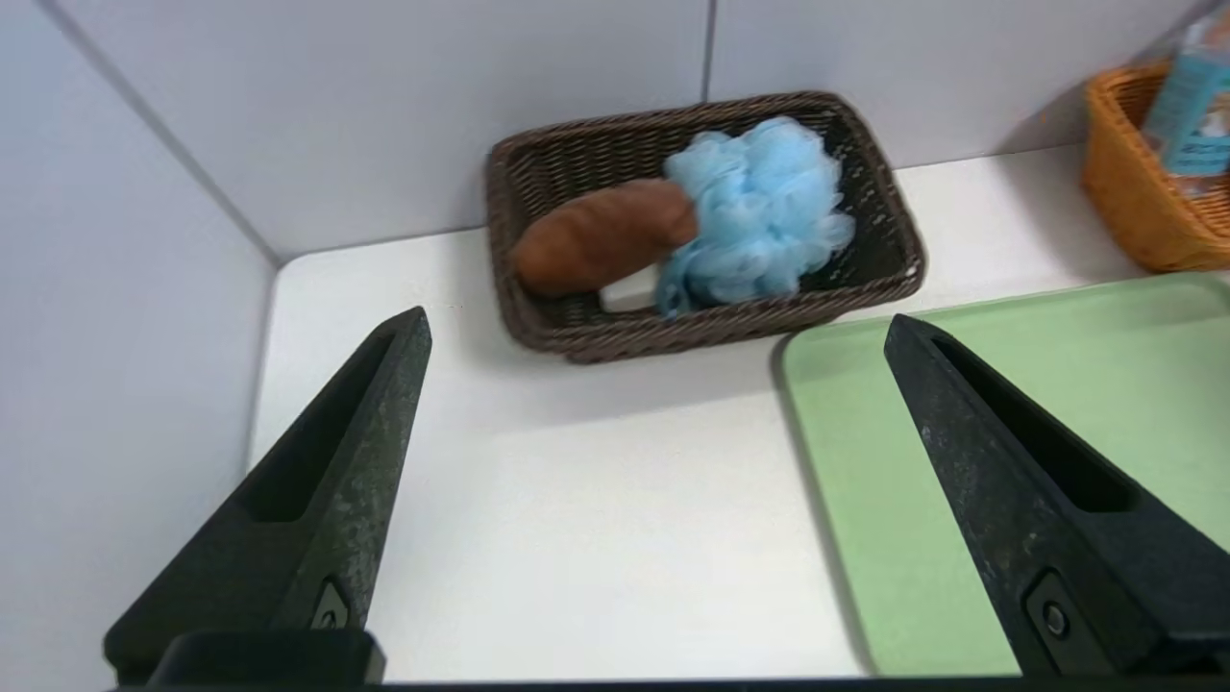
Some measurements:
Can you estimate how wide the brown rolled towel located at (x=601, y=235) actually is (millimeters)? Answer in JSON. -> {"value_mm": 65}
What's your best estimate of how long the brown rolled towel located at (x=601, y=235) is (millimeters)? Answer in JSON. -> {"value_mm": 133}
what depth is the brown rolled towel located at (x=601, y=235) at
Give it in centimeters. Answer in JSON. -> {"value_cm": 43.2}
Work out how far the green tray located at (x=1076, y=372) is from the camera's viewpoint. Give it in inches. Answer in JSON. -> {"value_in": 18.9}
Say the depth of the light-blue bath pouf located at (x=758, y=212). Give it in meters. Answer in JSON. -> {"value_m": 0.442}
